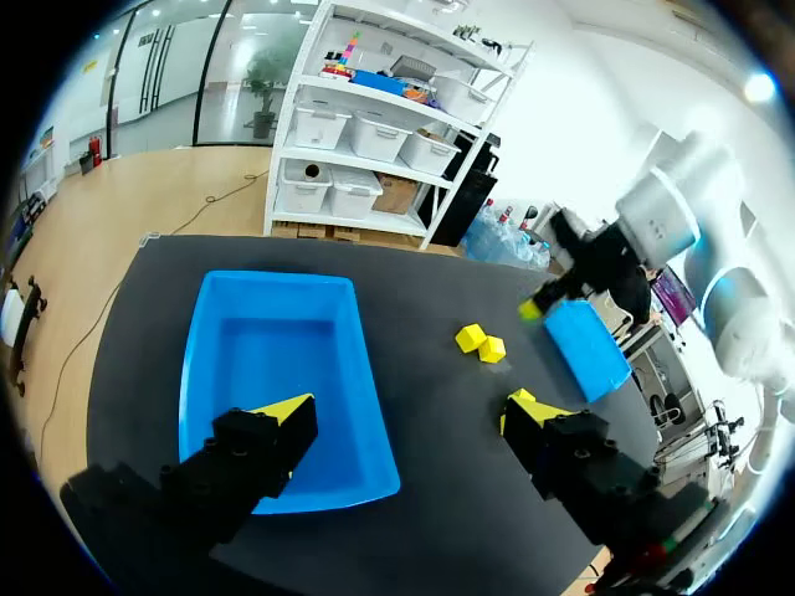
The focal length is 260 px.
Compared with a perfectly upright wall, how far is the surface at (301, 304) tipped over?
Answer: 2°.
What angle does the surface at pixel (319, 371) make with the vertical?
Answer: 90°.
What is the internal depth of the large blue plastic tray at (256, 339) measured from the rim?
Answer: 6.8 cm.
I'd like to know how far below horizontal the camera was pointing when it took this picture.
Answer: 42°.
